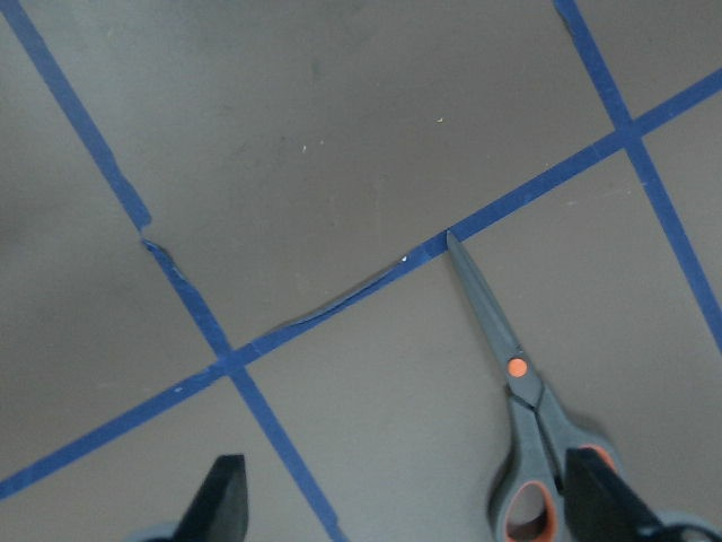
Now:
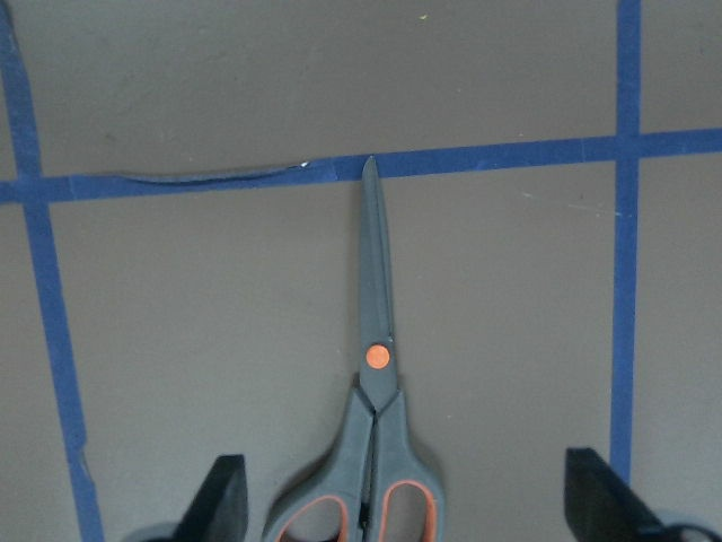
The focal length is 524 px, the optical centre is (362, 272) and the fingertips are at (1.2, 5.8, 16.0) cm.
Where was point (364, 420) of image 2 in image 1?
[528, 417]
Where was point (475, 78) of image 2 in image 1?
[496, 142]
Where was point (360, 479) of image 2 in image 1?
[544, 460]
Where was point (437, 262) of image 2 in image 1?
[528, 281]
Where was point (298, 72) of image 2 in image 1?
[372, 200]
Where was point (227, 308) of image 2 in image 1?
[394, 382]
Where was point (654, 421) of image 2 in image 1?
out of view
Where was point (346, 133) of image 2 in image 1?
[423, 223]
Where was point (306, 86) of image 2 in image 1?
[381, 206]
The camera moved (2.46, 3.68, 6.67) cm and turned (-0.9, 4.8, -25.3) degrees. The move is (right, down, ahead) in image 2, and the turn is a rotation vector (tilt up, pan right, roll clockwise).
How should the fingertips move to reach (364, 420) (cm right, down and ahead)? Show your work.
Match in image 1: (528, 417)
Lens distortion: small
Corrected for the turn = (528, 417) rotated by (0.9, -4.8, 25.3) degrees = (408, 452)
Shift in x = 408 − 364 = 44 px
Pixels from centre = 408 − 362 = 46 px
Depth = (focal length × move right − pixels from centre × move ahead) ÷ shift = (524 × 2.46 − 46 × 6.67) ÷ 44 = (1289.04 − 306.82) ÷ 44 = 982.22 ÷ 44 = 22.3 cm
Right of the camera = (x − centre x) × depth ÷ focal length = (364 − 362) × 22.3 ÷ 524 = 0.1 cm
Down from the camera = (y − centre y) × depth ÷ focal length = (420 − 272) × 22.3 ÷ 524 = 6.3 cm
From the fingertips = (right, down, depth) − fingertips = (0.1, 6.3, 22.3) − (1.2, 5.8, 16.0) = (-1.1, 0.5, 6.3) cm
Between the fingers? no
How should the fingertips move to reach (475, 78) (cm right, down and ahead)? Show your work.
Match in image 1: (496, 142)
Lens distortion: small
Corrected for the turn = (496, 142) rotated by (0.9, -4.8, 25.3) degrees = (495, 196)
Shift in y = 196 − 78 = 118 px
Pixels from centre = 196 − 272 = -76 px
Depth = (focal length × move down − pixels from centre × move ahead) ÷ shift = (524 × 3.68 − (-76) × 6.67) ÷ 118 = (1928.32 − (-506.92)) ÷ 118 = 2435.24 ÷ 118 = 20.6 cm
Right of the camera = (x − centre x) × depth ÷ focal length = (475 − 362) × 20.6 ÷ 524 = 4.4 cm
Down from the camera = (y − centre y) × depth ÷ focal length = (78 − 272) × 20.6 ÷ 524 = -7.6 cm
From the fingertips = (right, down, depth) − fingertips = (4.4, -7.6, 20.6) − (1.2, 5.8, 16.0) = (3.2, -13.4, 4.6) cm
Between the fingers? no
